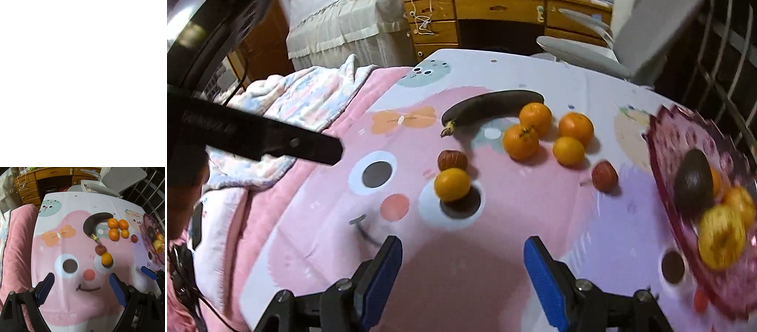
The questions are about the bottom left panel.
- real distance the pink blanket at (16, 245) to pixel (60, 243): 0.331 m
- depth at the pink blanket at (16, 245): 0.333 m
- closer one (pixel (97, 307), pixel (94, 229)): Pixel (97, 307)
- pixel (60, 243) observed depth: 0.226 m
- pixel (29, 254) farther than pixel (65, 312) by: 0.255 m
